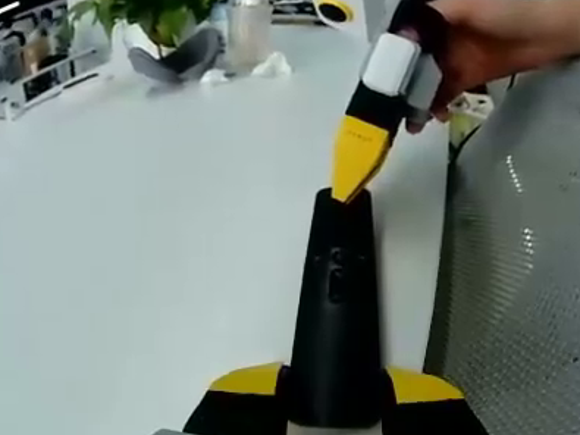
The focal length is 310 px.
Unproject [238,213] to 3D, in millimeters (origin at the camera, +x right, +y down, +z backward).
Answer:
(-36, -2, -213)

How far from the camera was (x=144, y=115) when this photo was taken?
15.01 inches

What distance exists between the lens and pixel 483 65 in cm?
16.1

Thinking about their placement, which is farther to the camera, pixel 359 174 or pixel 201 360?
pixel 359 174

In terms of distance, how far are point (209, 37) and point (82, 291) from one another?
1.666 feet

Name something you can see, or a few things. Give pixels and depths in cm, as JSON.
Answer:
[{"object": "pale cup", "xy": [247, 33], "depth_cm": 46.6}, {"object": "slim black remote control", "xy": [331, 275], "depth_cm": 14.4}, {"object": "white table", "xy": [75, 247], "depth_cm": 19.1}]

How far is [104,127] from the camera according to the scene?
1.199 feet

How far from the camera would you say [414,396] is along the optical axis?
0.255 ft

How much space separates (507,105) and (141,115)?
1.416 feet

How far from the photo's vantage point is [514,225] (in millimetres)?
148

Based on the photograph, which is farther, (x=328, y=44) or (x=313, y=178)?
(x=328, y=44)

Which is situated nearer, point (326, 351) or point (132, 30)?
point (326, 351)

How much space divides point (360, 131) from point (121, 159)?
25.2cm

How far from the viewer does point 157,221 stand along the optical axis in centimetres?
21.0

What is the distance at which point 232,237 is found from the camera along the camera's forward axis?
19.5 centimetres

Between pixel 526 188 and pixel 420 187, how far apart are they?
0.090 metres

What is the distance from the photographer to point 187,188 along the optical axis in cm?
23.9

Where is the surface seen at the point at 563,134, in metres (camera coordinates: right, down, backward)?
(0.161, -0.051, -0.127)
